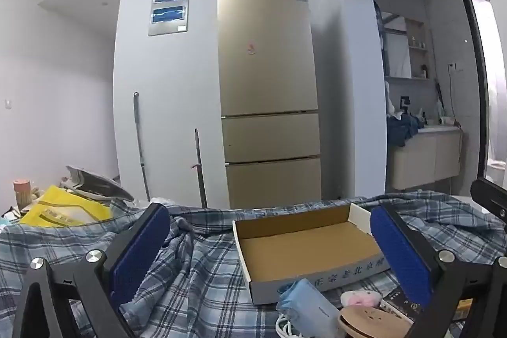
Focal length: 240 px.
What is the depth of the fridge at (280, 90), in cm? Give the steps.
Actual size ≈ 51.2 cm
Edge pixels: (220, 94), (316, 89)
Size in the image = sqrt((316 - 220)^2 + (94 - 89)^2) = 96 px
Distance from the camera = focal length * actual size / size in the image = 240 * 51.2 / 96 = 128.0 cm
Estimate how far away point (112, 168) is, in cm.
298.3
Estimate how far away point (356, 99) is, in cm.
138.7
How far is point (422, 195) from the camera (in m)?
0.437
